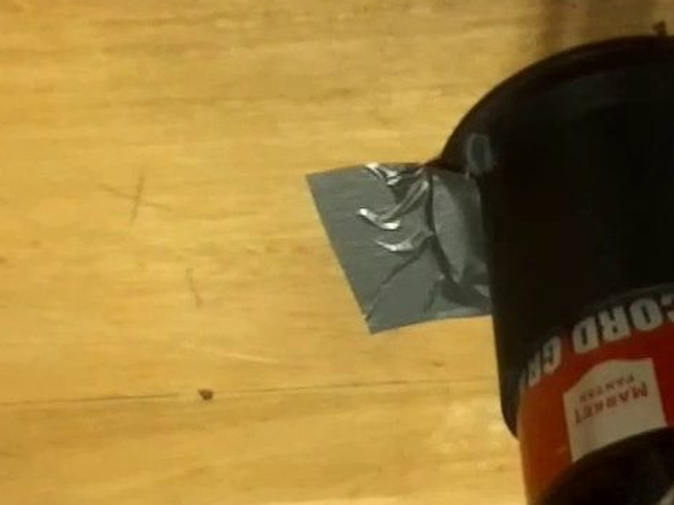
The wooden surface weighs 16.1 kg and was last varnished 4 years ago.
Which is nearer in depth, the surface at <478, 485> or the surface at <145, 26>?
The surface at <145, 26>.

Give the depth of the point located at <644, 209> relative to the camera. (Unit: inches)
About 8.5 inches.

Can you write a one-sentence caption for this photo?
A dark Market Pantry container and a piece of silver tape on a scratched wooden surface.

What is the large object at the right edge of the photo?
A dark container with a red-orange label

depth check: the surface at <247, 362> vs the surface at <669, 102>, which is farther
The surface at <247, 362>.

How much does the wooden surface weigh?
16.1 kg

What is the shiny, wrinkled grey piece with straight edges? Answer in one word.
Tape

